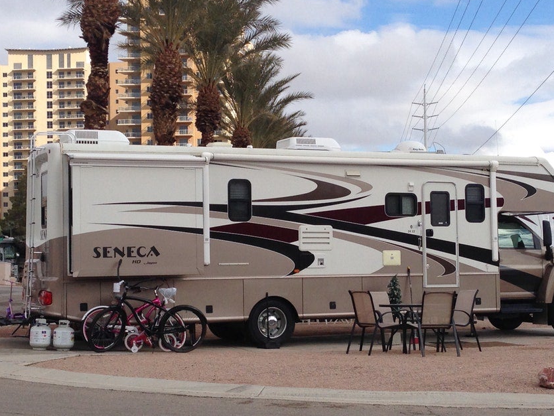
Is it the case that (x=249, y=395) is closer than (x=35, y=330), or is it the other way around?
(x=249, y=395)

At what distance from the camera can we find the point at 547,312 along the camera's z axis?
16.1m

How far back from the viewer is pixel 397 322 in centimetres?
1391

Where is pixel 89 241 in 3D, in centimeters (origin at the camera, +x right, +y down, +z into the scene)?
(-294, 53, 1326)

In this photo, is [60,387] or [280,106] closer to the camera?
[60,387]

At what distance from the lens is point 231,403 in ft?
30.4

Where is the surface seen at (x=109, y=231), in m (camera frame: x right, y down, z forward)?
(-2.65, 0.37, 13.40)

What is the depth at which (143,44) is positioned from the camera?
33.8 m

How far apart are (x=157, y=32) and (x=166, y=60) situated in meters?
0.88

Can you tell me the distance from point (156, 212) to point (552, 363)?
6.48 meters

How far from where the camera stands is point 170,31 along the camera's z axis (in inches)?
985

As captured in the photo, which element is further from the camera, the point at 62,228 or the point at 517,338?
the point at 517,338

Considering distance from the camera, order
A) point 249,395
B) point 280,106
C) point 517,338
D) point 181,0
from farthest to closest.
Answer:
point 280,106 → point 181,0 → point 517,338 → point 249,395

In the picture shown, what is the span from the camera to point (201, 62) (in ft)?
99.8

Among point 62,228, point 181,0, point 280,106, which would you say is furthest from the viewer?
point 280,106

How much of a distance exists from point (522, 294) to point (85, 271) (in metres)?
8.18

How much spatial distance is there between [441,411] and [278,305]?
5774mm

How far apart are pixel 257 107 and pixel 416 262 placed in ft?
69.9

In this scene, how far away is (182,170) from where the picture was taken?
13915 mm

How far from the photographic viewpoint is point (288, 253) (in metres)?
14.4

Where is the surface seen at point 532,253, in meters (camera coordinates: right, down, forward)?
(4.92, 0.88, 16.09)

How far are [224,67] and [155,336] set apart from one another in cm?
1958

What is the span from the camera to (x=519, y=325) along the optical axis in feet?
58.9
